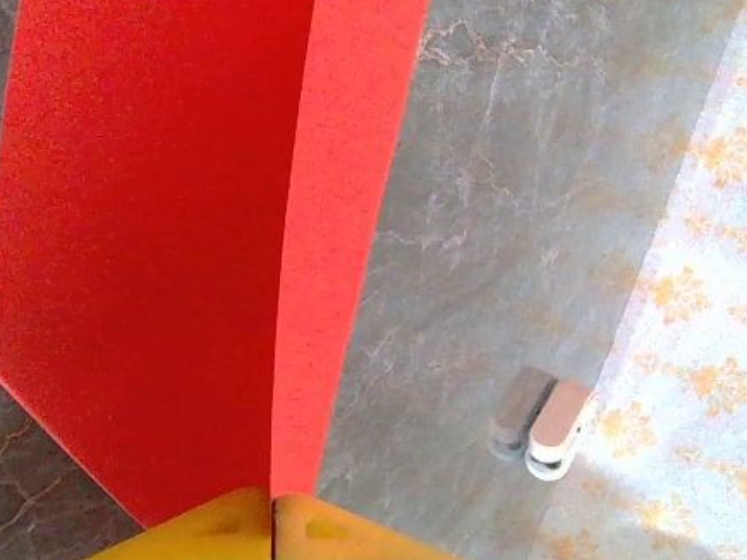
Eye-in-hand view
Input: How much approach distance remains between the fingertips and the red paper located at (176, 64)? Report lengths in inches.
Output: 1 in
